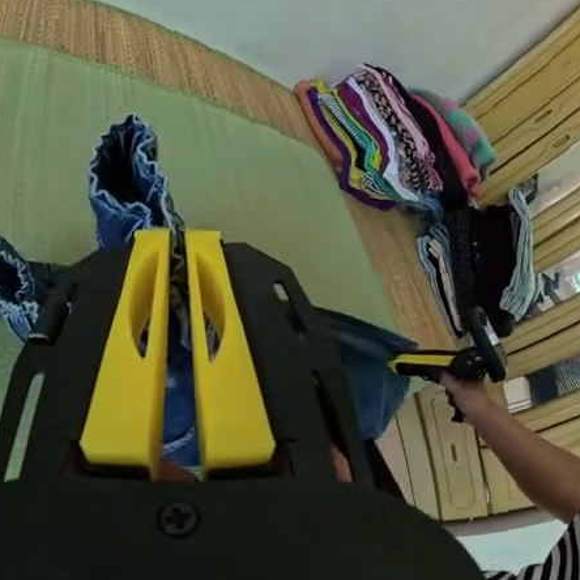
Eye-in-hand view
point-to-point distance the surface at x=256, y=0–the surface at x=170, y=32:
31.3 cm
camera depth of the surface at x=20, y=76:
50.8 cm
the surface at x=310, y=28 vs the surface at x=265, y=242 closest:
The surface at x=265, y=242
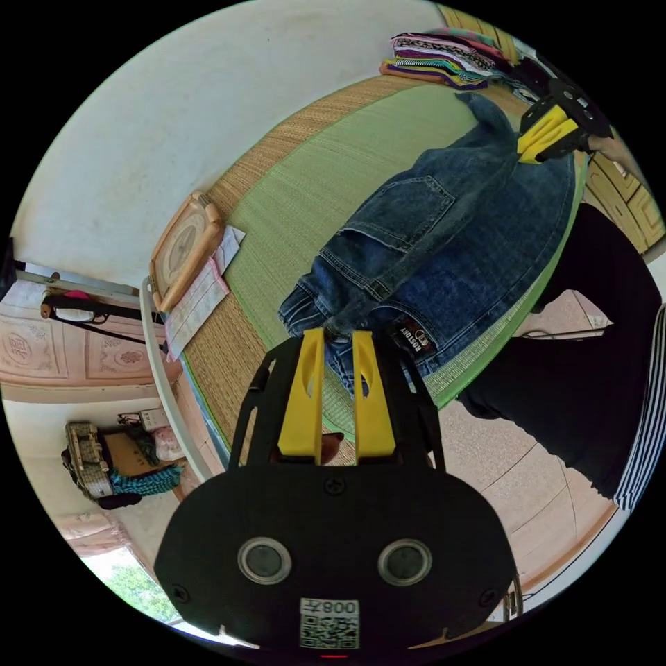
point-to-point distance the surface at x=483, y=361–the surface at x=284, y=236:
57.8 cm
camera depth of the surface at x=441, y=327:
34.6 cm
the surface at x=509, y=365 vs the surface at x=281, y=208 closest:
The surface at x=509, y=365
